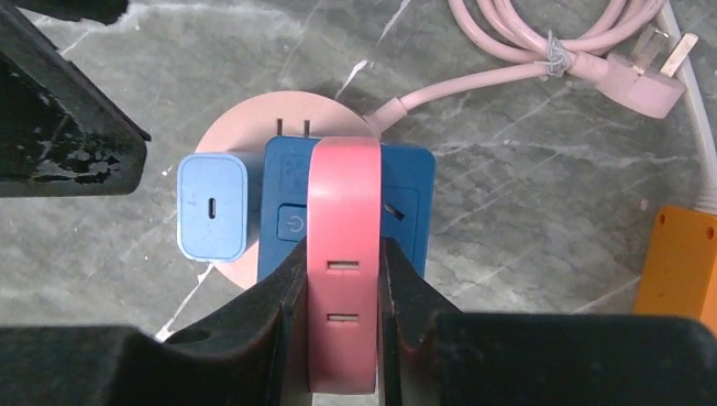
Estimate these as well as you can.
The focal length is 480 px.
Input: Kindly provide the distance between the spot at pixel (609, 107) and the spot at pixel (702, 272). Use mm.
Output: approx 90 mm
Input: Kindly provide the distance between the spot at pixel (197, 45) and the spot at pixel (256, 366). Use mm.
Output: approx 223 mm
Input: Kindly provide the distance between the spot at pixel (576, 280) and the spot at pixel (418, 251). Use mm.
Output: approx 131 mm
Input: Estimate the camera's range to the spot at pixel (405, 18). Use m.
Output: I'd estimate 0.240 m.
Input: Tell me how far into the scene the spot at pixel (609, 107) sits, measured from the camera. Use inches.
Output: Around 9.4 in.
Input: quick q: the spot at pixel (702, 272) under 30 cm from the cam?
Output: Yes
